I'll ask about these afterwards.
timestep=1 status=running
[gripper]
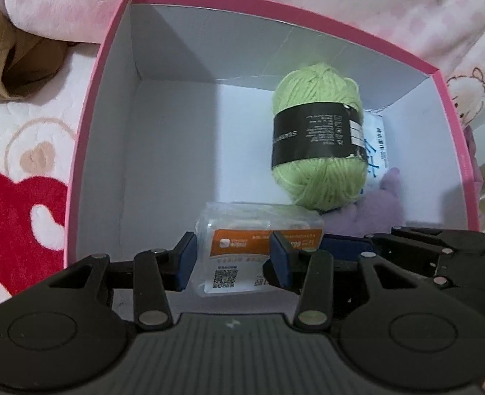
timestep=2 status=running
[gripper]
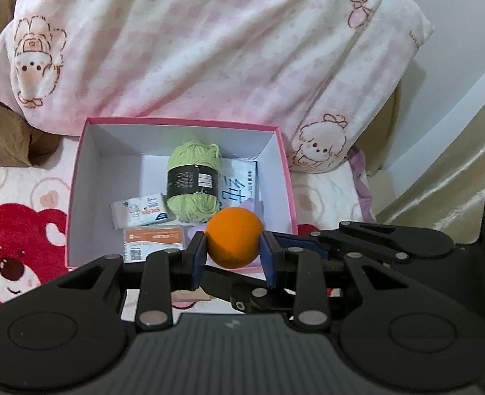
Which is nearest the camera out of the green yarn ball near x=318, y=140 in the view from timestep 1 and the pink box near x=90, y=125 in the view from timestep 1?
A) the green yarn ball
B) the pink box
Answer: B
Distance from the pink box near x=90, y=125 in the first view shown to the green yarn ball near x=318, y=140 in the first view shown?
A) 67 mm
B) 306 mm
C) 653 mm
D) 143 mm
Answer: D
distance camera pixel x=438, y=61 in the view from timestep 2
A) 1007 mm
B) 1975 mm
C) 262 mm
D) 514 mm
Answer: D
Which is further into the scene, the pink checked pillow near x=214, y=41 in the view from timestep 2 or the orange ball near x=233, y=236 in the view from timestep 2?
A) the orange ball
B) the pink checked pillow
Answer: B
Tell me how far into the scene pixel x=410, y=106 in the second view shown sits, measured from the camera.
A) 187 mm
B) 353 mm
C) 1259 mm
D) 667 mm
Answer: D
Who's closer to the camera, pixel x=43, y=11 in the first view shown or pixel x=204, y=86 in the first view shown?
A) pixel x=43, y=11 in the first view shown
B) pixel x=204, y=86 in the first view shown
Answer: A
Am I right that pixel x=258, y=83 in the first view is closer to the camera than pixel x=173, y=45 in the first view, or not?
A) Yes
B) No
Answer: B
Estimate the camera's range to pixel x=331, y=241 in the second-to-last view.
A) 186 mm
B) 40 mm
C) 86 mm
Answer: A
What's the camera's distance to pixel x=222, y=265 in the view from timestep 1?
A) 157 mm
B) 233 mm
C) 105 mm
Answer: A
